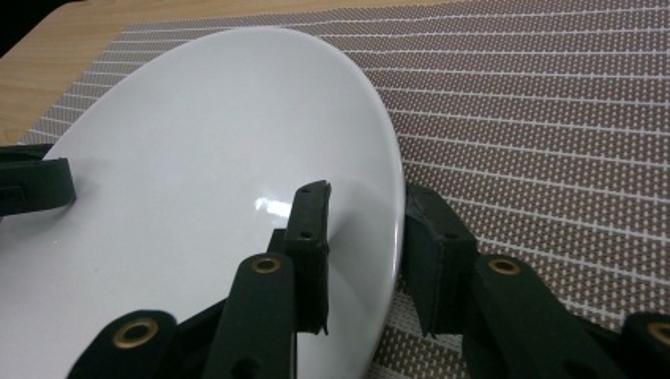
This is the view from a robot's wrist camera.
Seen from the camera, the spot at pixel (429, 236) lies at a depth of 7.5 centimetres.
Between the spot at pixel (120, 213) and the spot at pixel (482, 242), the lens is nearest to the spot at pixel (482, 242).
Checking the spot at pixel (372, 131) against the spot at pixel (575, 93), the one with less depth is the spot at pixel (372, 131).
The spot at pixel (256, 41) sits 15.8 centimetres from the camera.
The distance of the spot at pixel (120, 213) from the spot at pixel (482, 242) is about 16.5 centimetres.
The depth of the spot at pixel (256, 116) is 15.3 centimetres.
